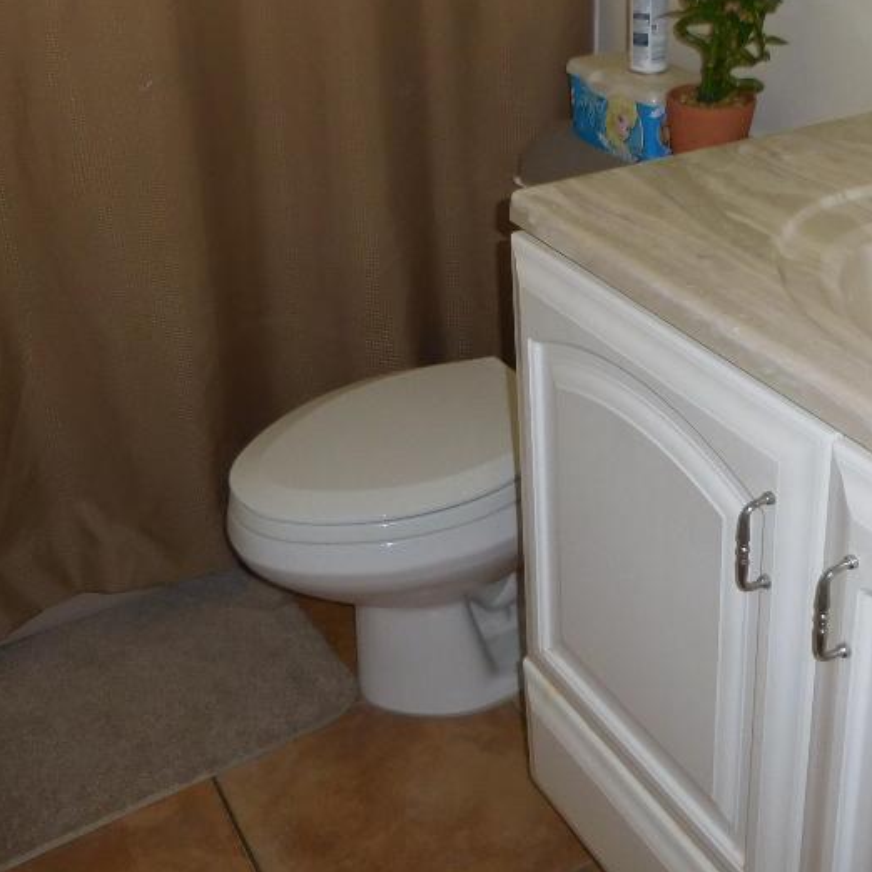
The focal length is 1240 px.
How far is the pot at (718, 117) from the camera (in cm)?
160.6
